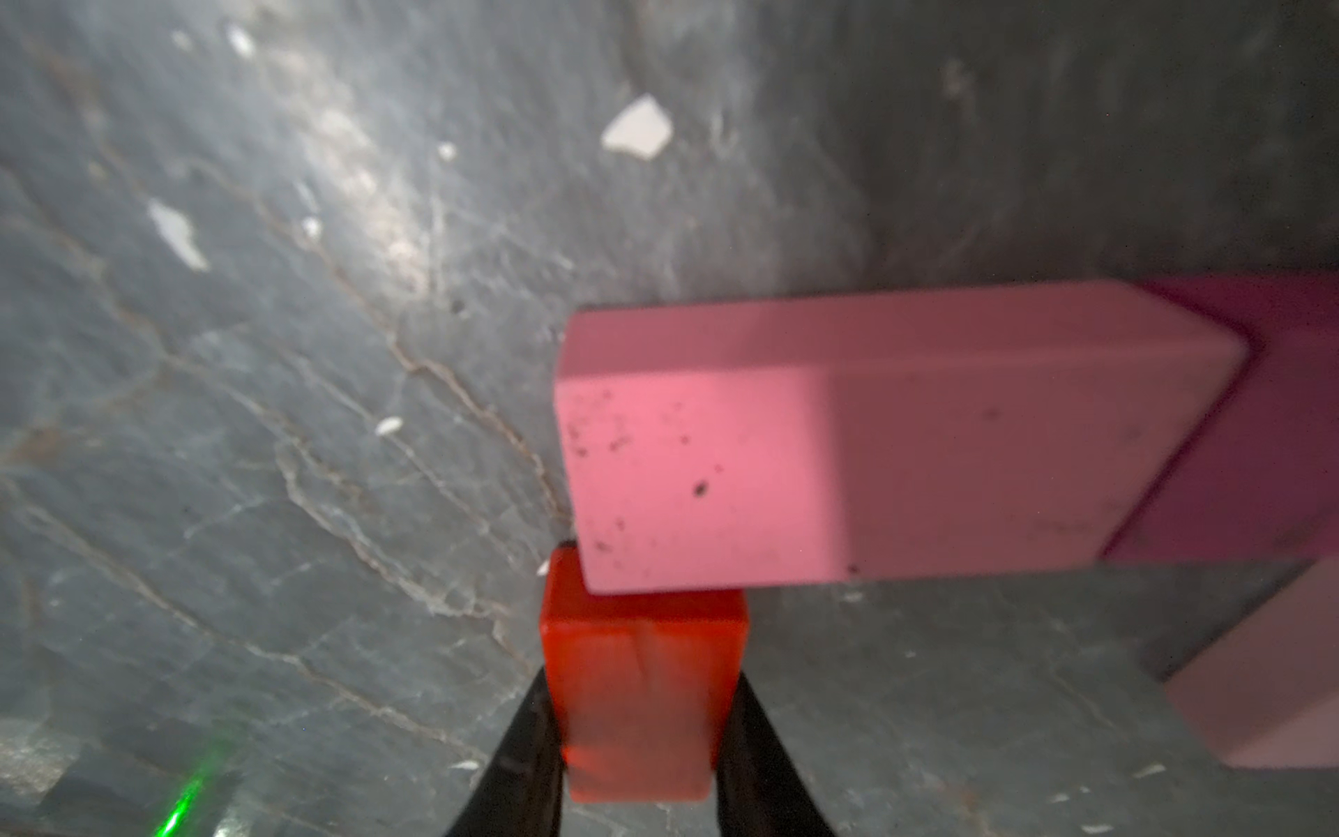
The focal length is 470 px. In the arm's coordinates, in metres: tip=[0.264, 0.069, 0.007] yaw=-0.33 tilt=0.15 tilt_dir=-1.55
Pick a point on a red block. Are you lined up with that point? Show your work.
Red block: pixel (644, 658)
Where the gripper would land: (648, 686)
Error right in the picture ≈ -0.002 m
Error up in the picture ≈ 0.029 m
Picture right, in the arm's axes = (cos(yaw), sin(yaw)) = (cos(-0.33), sin(-0.33)) = (0.946, -0.324)
Picture up, in the arm's axes = (-sin(yaw), cos(yaw)) = (0.324, 0.946)
Move = error right × picture right + error up × picture up = -0.002 × (0.946, -0.324) + 0.029 × (0.324, 0.946) = (0.008, 0.028) m
Target = tip + move = (0.264, 0.069) + (0.008, 0.028) = (0.272, 0.097) m
Distance to move = √(0.008² + 0.028²) = 0.029 m
Lined up (within 0.02 m)? 0.029 ≥ 0.02, so no
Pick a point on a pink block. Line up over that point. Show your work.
Pink block: pixel (820, 460)
Where the gripper would land: (648, 686)
Error right in the picture ≈ 0.015 m
Error up in the picture ≈ 0.067 m
Picture right, in the arm's axes = (cos(yaw), sin(yaw)) = (cos(-0.33), sin(-0.33)) = (0.946, -0.324)
Picture up, in the arm's axes = (-sin(yaw), cos(yaw)) = (0.324, 0.946)
Move = error right × picture right + error up × picture up = 0.015 × (0.946, -0.324) + 0.067 × (0.324, 0.946) = (0.036, 0.059) m
Target = tip + move = (0.264, 0.069) + (0.036, 0.059) = (0.300, 0.128) m
Distance to move = √(0.036² + 0.059²) = 0.069 m
Lined up to begin with (within 0.02 m)? 0.069 ≥ 0.02, so no
